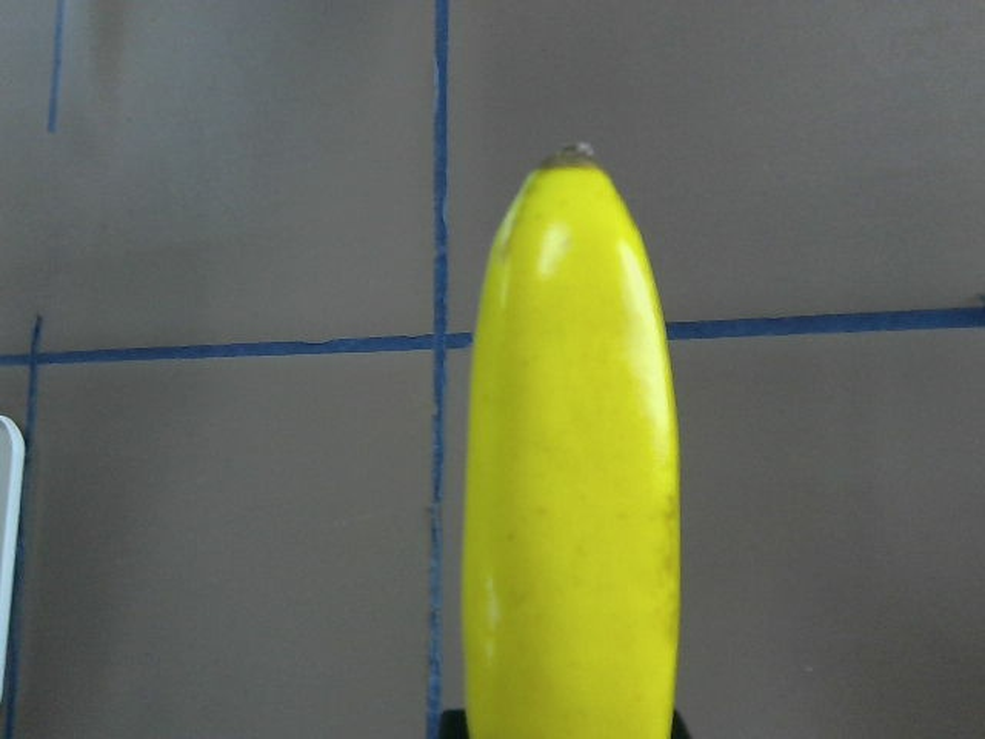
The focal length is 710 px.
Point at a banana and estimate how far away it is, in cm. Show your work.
Pixel: (573, 519)
Opposite edges: (468, 441), (676, 441)
Size in pixels = 676 - 468 = 208 px
Actual size: about 3.3 cm
Depth = focal length * actual size / size in pixels = 710 * 3.3 / 208 = 11.3 cm
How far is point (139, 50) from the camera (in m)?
0.61
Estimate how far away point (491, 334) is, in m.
0.12
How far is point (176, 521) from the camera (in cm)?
54.2
